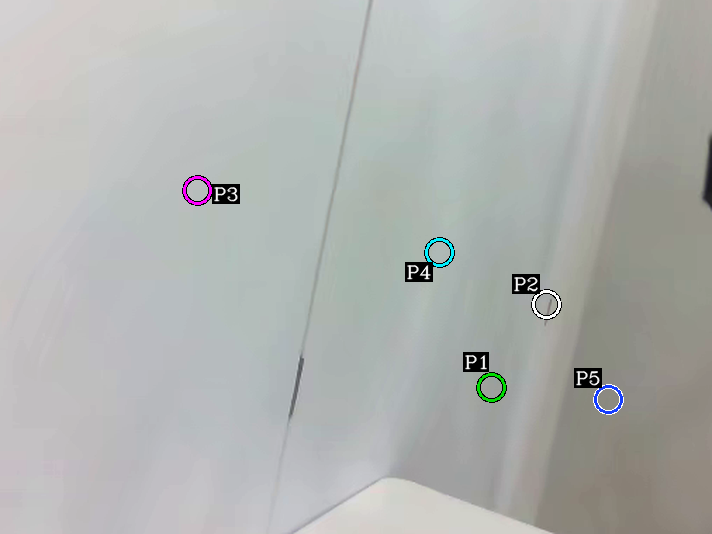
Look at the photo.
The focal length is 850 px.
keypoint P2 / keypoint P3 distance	35.7 inches
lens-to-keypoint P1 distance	42.5 inches
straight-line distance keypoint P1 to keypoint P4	13.9 inches
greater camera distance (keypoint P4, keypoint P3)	keypoint P4
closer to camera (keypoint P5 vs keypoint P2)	keypoint P2
